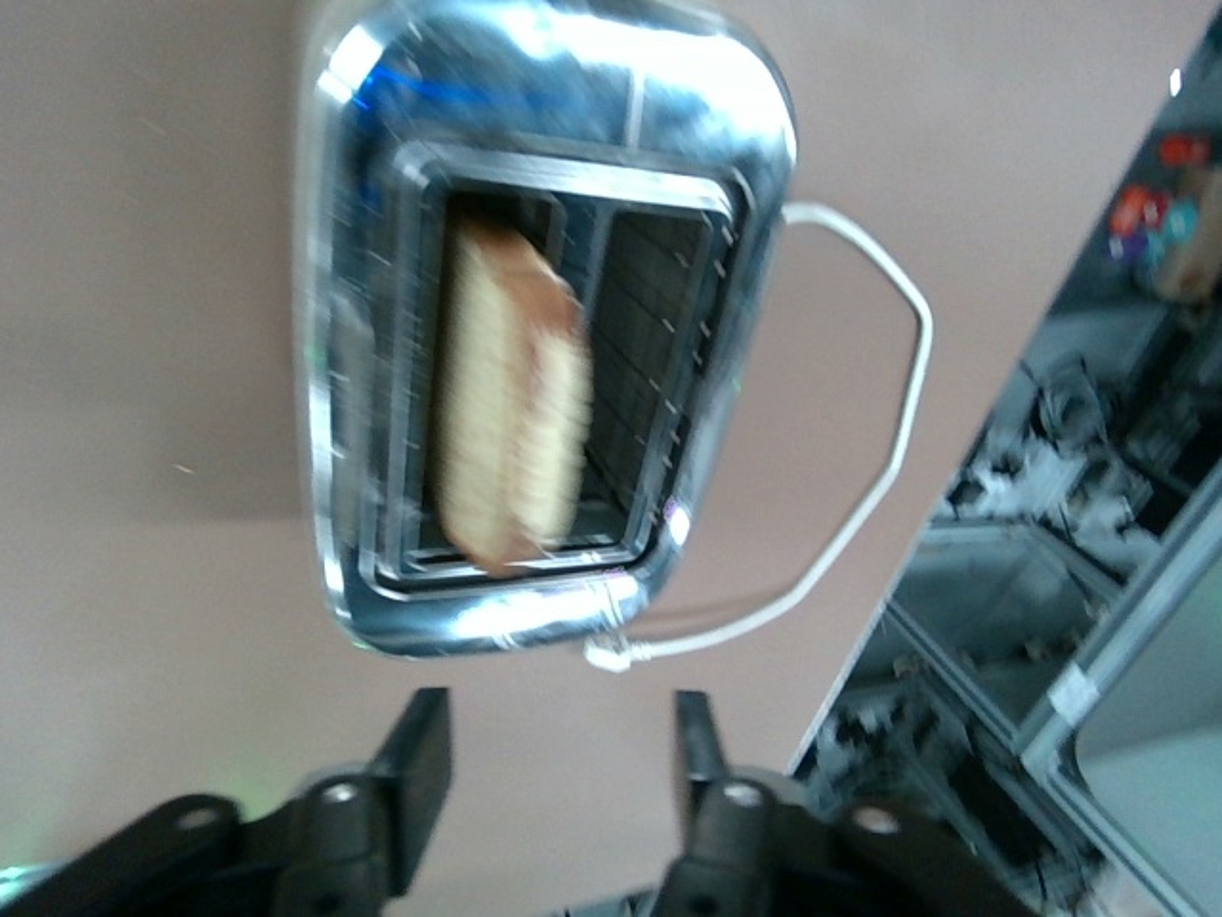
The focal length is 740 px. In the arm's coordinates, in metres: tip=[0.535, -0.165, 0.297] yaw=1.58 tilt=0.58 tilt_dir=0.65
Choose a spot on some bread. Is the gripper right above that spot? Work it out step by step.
Bread: pixel (516, 367)
Going straight down, the gripper lands at: (473, 506)
Offset right in the image ~ 0.014 m
Offset up in the image ~ 0.055 m
Image right, in the arm's axes = (cos(yaw), sin(yaw)) = (cos(1.58), sin(1.58)) = (-0.009, 1.000)
Image up, in the arm's axes = (-sin(yaw), cos(yaw)) = (-1.000, -0.009)
Move = offset right * image right + offset up * image up = 0.014 * (-0.009, 1.000) + 0.055 * (-1.000, -0.009) = (-0.055, 0.014) m
New position = tip + move = (0.535, -0.165) + (-0.055, 0.014) = (0.480, -0.151) m
Distance to move = sqrt((-0.055)**2 + 0.014**2) = 0.057 m
Lined up (within 0.02 m)? 0.057 >= 0.02, so no
